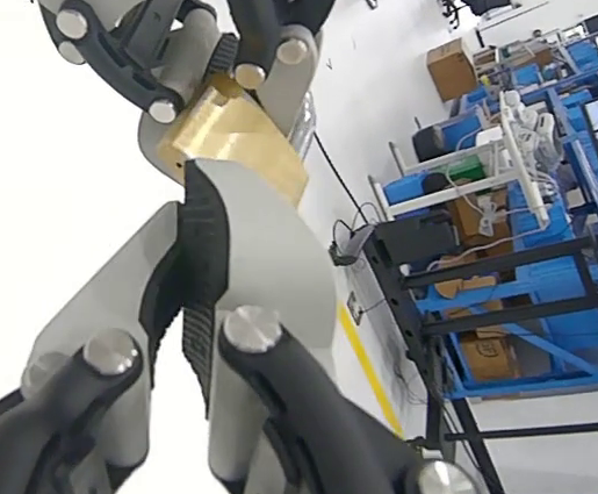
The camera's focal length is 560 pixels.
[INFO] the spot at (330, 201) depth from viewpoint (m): 2.90
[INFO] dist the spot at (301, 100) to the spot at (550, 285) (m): 2.94
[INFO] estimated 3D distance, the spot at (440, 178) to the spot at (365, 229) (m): 1.22
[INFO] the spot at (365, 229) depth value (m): 2.66
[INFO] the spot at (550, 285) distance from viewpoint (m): 2.87
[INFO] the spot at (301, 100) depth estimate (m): 0.16
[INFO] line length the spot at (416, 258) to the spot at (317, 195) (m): 0.53
